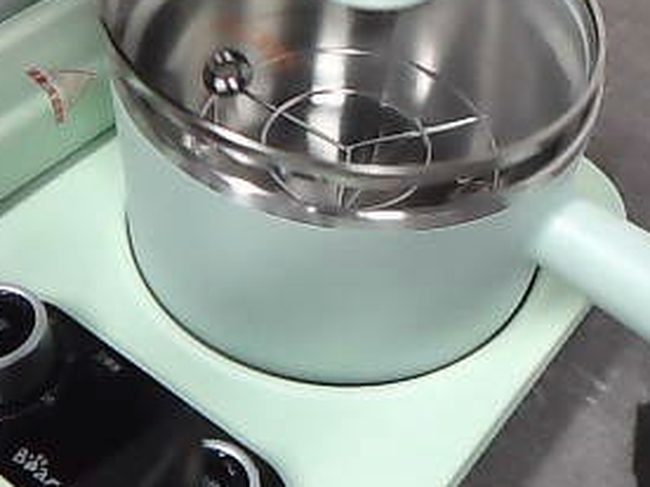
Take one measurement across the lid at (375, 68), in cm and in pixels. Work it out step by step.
True size ≈ 15.2 cm
Edge pixels: (145, 129), (596, 11)
Size in the image = √((596 - 145)² + (129 - 11)²) = 466 px
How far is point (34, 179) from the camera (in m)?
0.384
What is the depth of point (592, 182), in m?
0.406
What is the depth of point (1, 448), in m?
0.315
